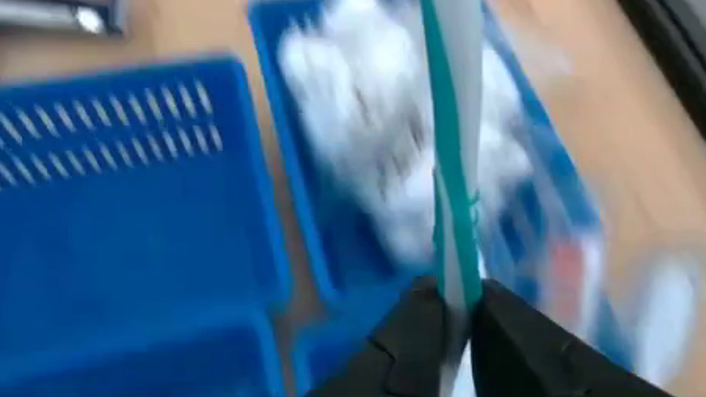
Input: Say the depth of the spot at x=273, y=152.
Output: Approximately 27.1 centimeters.
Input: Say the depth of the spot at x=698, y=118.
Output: Approximately 28.3 centimeters.
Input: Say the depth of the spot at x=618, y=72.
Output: Approximately 30.3 centimeters.
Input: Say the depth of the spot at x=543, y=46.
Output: Approximately 31.1 centimeters.
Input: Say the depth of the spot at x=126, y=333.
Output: Approximately 16.4 centimeters.
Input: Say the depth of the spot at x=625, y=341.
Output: Approximately 15.3 centimeters.
